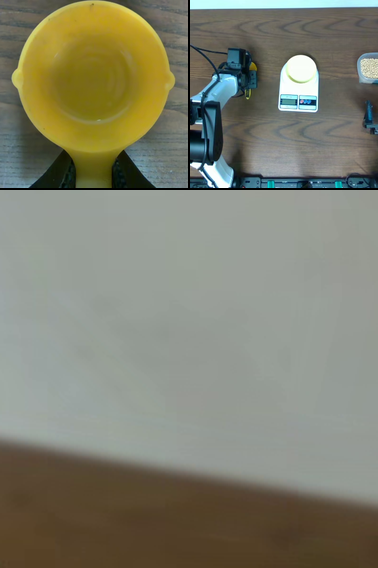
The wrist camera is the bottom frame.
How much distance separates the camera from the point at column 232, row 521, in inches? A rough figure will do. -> 22
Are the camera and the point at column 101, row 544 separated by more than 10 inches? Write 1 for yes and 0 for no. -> 1
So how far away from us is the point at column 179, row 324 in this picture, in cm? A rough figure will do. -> 61
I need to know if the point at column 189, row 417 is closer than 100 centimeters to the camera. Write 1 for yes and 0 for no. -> 1
